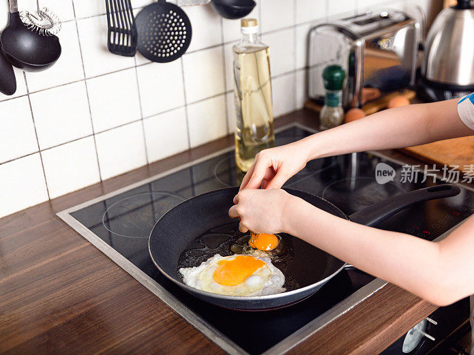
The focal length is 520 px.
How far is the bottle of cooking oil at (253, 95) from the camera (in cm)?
126.9
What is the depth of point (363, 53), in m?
1.520
